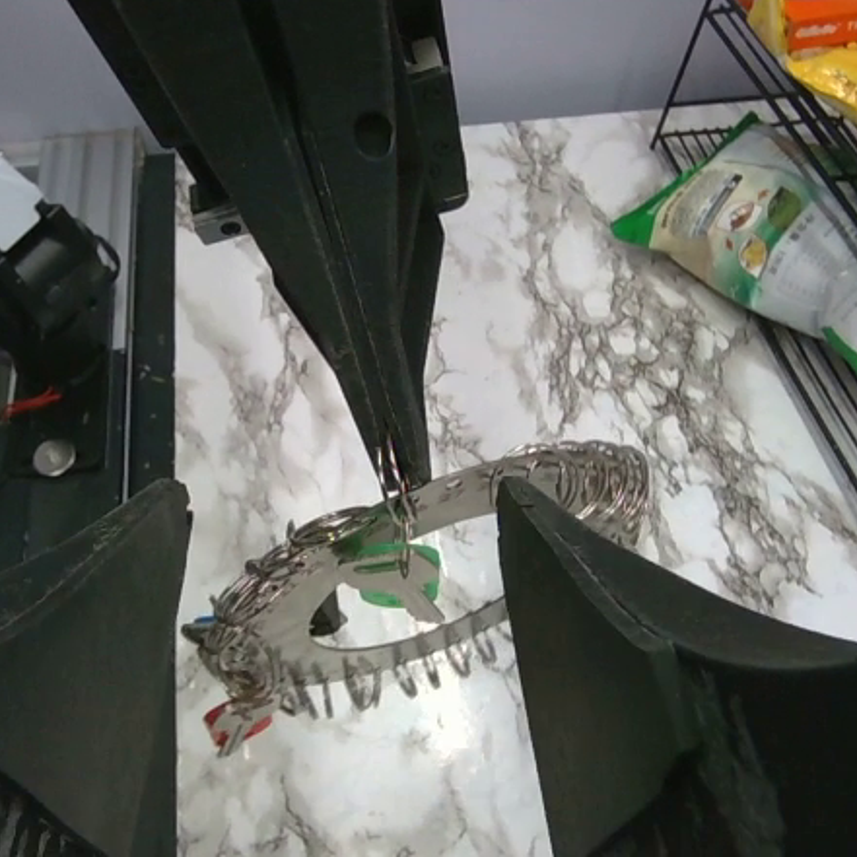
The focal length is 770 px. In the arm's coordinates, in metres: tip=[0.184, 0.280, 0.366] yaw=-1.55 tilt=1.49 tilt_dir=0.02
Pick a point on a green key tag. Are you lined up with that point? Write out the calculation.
Green key tag: at (389, 550)
Spot straight below the gripper: (343, 784)
Offset right in the image: about 0.012 m
Offset up in the image: about 0.008 m
Image right, in the arm's axes = (cos(yaw), sin(yaw)) = (cos(-1.55), sin(-1.55)) = (0.021, -1.000)
Image up, in the arm's axes = (-sin(yaw), cos(yaw)) = (1.000, 0.021)
Move = offset right * image right + offset up * image up = 0.012 * (0.021, -1.000) + 0.008 * (1.000, 0.021) = (0.008, -0.012) m
Target = tip + move = (0.184, 0.280) + (0.008, -0.012) = (0.192, 0.268) m
Distance to move = sqrt(0.008^2 + (-0.012)^2) = 0.014 m
Lined up (within 0.02 m)? 0.014 < 0.02, so yes
